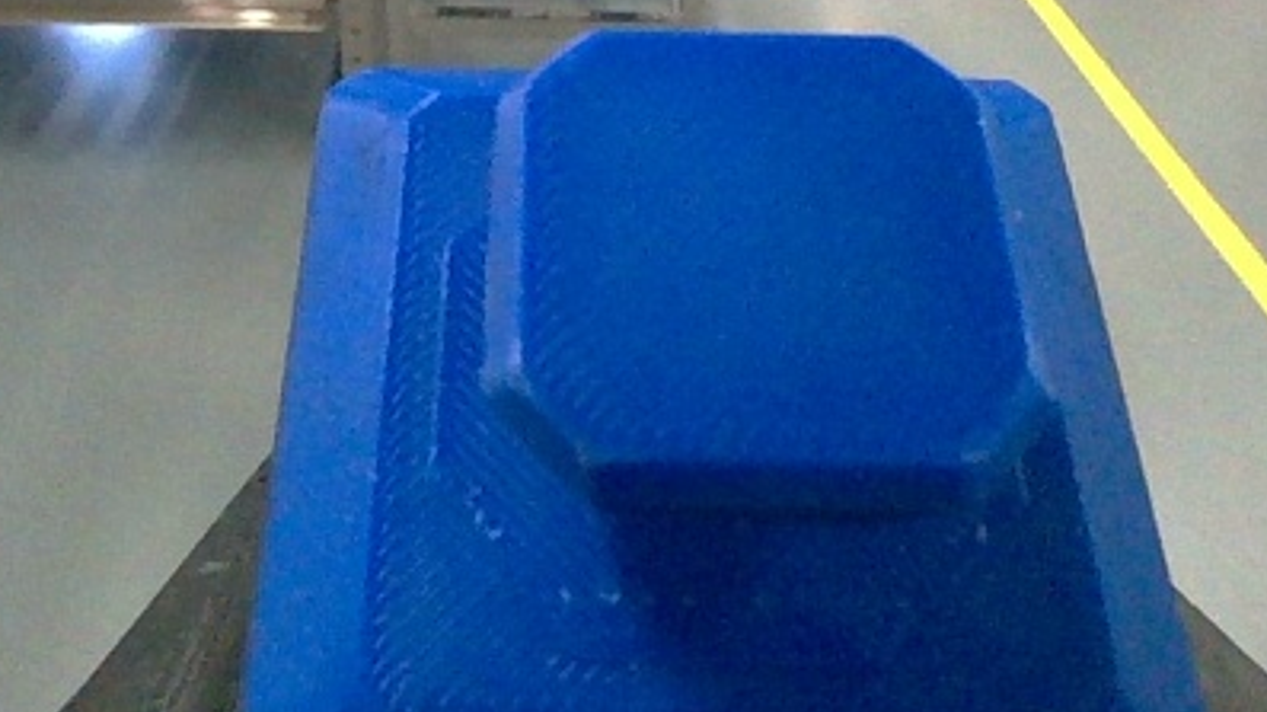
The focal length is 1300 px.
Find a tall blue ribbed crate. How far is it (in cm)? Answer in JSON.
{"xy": [716, 560], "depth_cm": 6.2}
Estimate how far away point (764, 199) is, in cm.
6.3
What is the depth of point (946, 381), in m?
0.058
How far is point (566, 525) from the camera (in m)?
0.063
